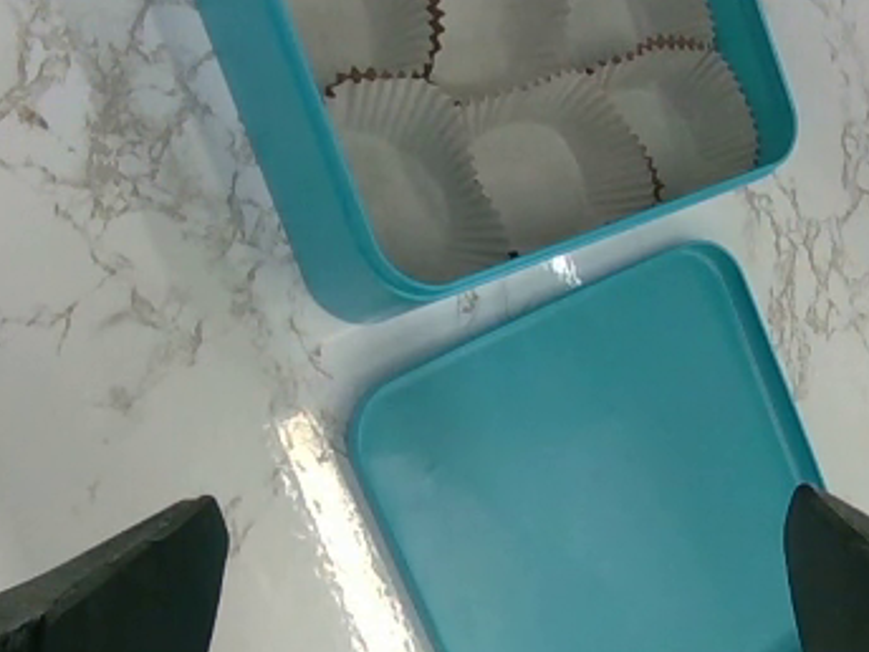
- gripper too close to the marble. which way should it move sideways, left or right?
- right
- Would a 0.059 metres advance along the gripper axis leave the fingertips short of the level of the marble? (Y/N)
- Y
